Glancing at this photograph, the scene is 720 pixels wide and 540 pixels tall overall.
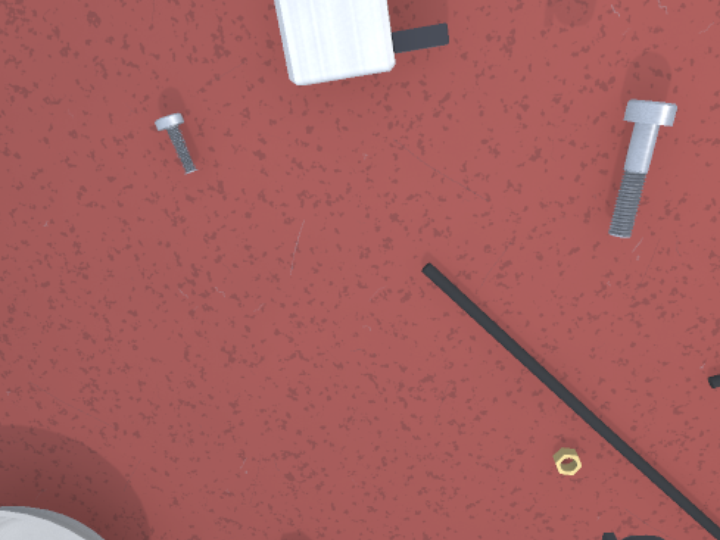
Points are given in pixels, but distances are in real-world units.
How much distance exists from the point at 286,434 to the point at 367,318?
6.5 cm

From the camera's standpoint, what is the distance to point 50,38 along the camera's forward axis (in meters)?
0.207

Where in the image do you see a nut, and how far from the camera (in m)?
(567, 467), 0.237 m

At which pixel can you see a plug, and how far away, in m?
[345, 9], 0.180 m

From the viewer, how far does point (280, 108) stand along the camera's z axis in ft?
0.678

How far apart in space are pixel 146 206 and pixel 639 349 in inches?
7.81

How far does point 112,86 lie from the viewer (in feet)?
0.688

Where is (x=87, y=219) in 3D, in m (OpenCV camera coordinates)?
(-0.105, -0.019, 0.225)

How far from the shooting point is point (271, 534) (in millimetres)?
264

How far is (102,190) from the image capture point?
0.221 metres

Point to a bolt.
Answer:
(638,159)

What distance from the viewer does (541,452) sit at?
0.784 ft

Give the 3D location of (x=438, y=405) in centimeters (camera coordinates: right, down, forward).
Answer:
(3.2, 5.6, 23.6)

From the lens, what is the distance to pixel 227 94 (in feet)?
0.679

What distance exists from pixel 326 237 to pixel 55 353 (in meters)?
0.127

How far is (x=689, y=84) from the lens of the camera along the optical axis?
7.57 inches

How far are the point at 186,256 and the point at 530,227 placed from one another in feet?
0.433
